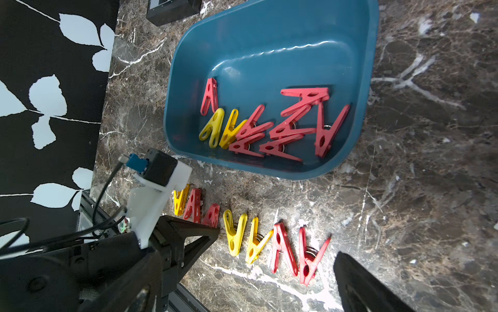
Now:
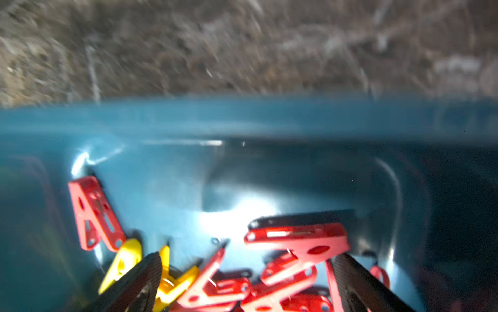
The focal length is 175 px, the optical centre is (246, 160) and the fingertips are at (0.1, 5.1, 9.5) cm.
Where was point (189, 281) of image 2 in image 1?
[243, 123]
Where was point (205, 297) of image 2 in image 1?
[250, 129]
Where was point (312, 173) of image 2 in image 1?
[315, 60]
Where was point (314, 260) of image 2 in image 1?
[309, 100]
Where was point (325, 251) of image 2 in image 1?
[316, 95]
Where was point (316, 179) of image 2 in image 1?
[317, 63]
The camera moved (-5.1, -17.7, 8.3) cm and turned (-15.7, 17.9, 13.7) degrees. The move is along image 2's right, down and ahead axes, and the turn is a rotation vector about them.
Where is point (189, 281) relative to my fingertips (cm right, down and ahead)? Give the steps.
In image 1: (243, 123)
Lens distortion: small
With the camera's turn undone = (243, 123) rotated by (15.7, -17.9, -13.7) degrees = (166, 73)
Shift in y = 73 - 281 = -208 px
Pixels from centre = 73 - 160 = -87 px
Depth = (focal length * move down - pixels from centre * move ahead) / shift = (175 * (-17.7) - (-87) * 8.3) / (-208) = (-3097.5 - (-722.1)) / (-208) = -2375.4 / (-208) = 11.4 cm
Right of the camera: about -3.7 cm
Down from the camera: about 7.3 cm
From the fingertips = (right, down, depth) - fingertips = (-3.7, 7.3, 11.4) - (0.1, 5.1, 9.5) = (-3.8, 2.2, 1.9) cm
Between the fingers? no
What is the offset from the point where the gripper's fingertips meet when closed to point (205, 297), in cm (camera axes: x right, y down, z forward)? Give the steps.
In image 1: (250, 129)
Lens distortion: small
With the camera's turn undone = (250, 129) rotated by (15.7, -17.9, -13.7) degrees = (176, 80)
Shift in y = 80 - 297 = -217 px
Pixels from centre = 80 - 160 = -80 px
Depth = (focal length * move down - pixels from centre * move ahead) / shift = (175 * (-17.7) - (-80) * 8.3) / (-217) = (-3097.5 - (-664)) / (-217) = -2433.5 / (-217) = 11.2 cm
Right of the camera: about -2.6 cm
Down from the camera: about 8.2 cm
From the fingertips = (right, down, depth) - fingertips = (-2.6, 8.2, 11.2) - (0.1, 5.1, 9.5) = (-2.7, 3.1, 1.7) cm
Between the fingers? no
